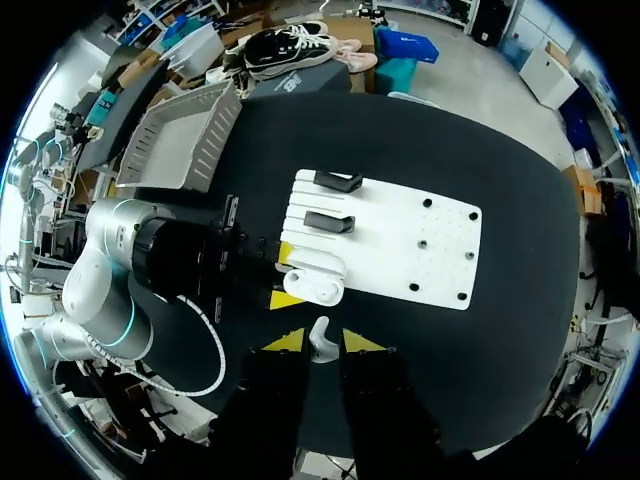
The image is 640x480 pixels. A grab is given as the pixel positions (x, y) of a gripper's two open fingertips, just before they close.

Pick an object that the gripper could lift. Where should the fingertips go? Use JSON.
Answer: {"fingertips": [[300, 219], [363, 231]]}

